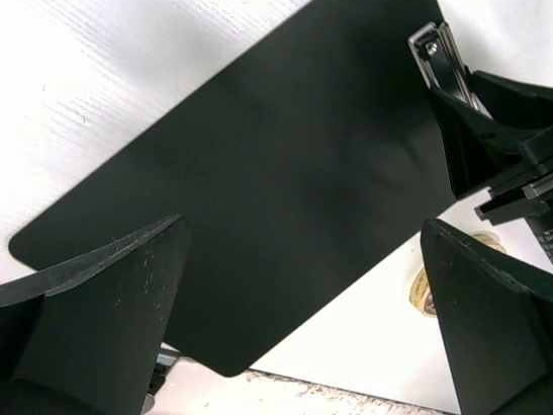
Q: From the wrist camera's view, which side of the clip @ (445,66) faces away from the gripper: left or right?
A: right
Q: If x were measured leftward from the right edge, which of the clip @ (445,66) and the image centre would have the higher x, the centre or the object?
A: the centre
